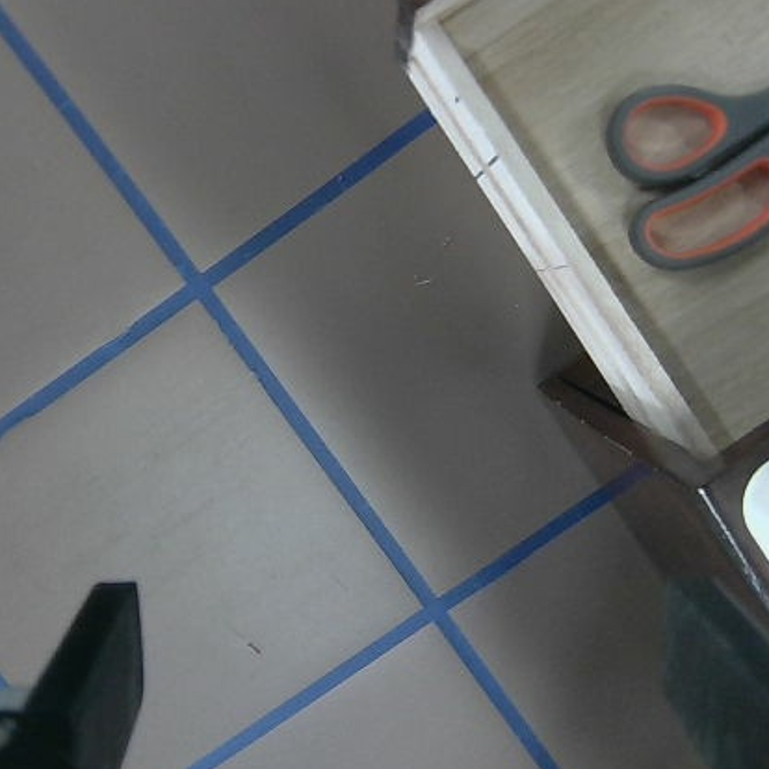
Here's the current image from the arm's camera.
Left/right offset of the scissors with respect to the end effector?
Right: 0.154m.
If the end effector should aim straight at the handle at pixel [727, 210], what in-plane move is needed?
Right: 0.155m, up: 0.095m.
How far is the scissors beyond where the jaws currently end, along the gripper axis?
0.210m.
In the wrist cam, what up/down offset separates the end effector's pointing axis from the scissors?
Up: 0.118m.
